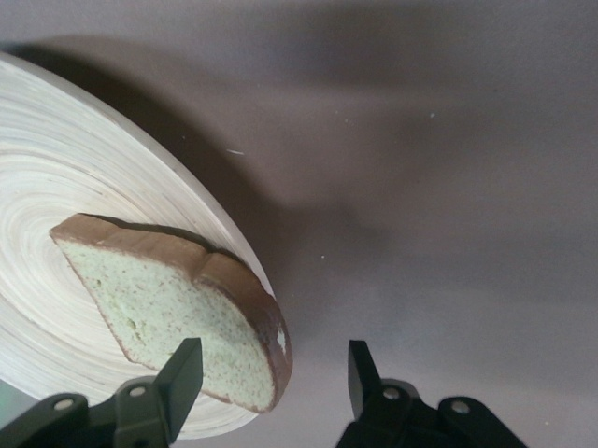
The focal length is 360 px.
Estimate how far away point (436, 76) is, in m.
0.153
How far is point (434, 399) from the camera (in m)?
0.261
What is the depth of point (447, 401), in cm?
10.6
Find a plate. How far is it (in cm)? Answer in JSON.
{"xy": [73, 158], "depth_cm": 18.5}
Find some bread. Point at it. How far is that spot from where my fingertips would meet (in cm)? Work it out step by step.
Where the fingertips would meet: pixel (277, 356), depth ≈ 16.4 cm
Bread: pixel (161, 291), depth ≈ 18.7 cm
Ahead = object depth - fingertip depth = 18.7 - 16.4 = 2.3 cm
Right of the fingertips ≈ -6.2 cm
Down from the fingertips ≈ -2.5 cm
Distance = √(ahead² + right² + down²) = √(2.3² + (-6.2)² + (-2.5)²) = 7.1 cm
